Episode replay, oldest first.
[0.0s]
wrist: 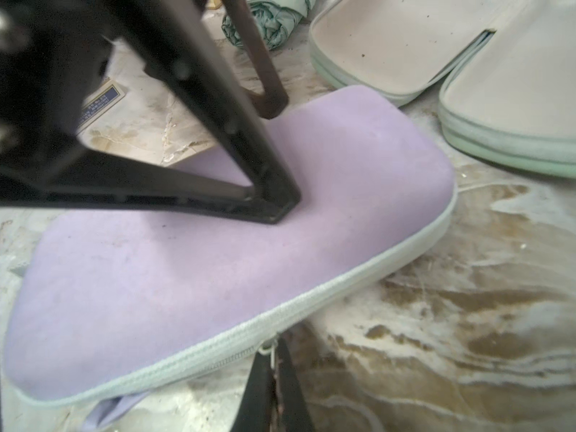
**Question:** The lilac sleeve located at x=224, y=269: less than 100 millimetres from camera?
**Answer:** Yes.

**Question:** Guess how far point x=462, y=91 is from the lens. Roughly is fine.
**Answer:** About 151 millimetres.

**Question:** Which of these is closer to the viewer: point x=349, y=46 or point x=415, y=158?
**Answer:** Point x=415, y=158.

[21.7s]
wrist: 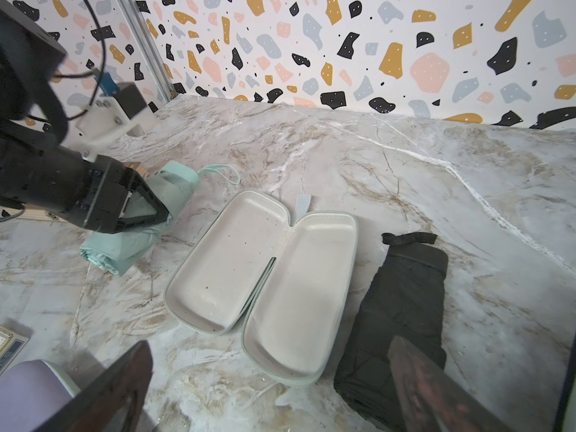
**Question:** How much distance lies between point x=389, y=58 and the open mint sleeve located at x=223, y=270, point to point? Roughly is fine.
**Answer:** About 434 millimetres.

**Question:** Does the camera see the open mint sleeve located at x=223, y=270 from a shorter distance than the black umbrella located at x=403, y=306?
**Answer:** No.

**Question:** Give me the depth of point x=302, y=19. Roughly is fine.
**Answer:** About 457 millimetres.

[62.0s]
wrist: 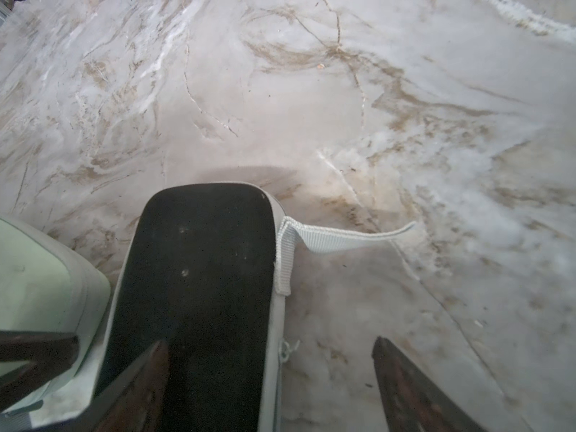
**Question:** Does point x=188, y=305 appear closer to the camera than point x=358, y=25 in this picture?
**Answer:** Yes.

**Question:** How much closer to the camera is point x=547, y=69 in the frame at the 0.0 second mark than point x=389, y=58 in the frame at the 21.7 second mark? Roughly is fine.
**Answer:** 275 millimetres.

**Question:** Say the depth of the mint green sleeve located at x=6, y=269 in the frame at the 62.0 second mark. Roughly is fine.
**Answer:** About 139 millimetres.

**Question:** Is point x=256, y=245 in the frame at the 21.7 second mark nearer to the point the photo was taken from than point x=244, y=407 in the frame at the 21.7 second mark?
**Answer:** No.

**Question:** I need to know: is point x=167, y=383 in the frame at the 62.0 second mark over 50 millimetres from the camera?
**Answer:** Yes.

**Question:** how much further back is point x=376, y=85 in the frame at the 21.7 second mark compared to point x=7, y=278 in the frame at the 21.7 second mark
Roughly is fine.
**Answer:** About 136 millimetres.

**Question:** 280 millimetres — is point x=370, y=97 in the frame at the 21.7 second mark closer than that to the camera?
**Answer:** No.

